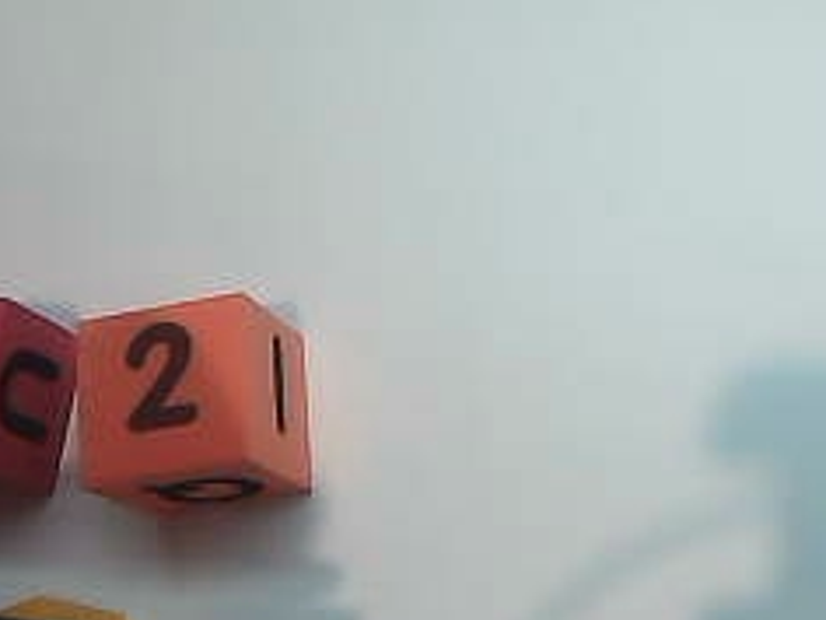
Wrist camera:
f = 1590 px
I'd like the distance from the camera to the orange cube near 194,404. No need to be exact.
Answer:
0.45 meters
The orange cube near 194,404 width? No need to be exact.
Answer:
0.07 meters
